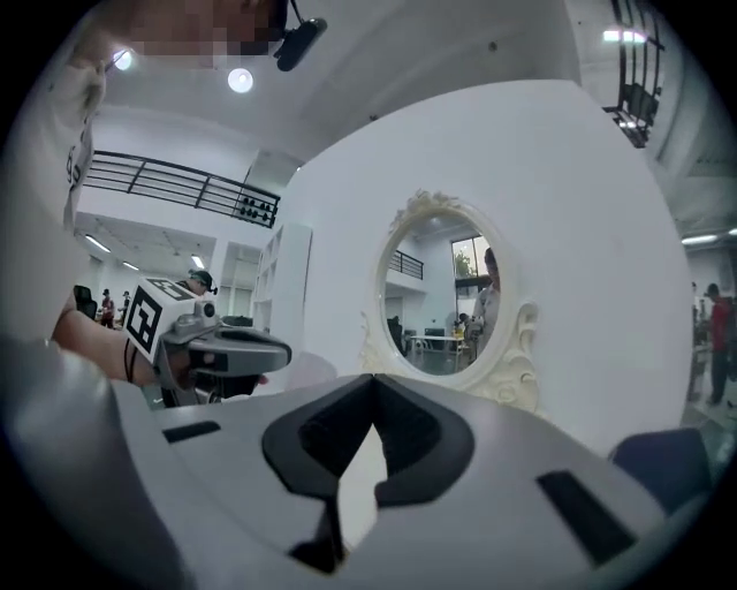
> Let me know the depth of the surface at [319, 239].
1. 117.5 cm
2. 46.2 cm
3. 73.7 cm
1. 117.5 cm
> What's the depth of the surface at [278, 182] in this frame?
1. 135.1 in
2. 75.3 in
1. 135.1 in
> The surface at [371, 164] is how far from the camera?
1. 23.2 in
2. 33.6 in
2. 33.6 in
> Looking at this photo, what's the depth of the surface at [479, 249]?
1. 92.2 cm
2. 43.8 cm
2. 43.8 cm
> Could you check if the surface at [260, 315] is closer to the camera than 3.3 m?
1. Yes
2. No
1. Yes
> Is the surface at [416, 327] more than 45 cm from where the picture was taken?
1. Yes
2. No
1. Yes
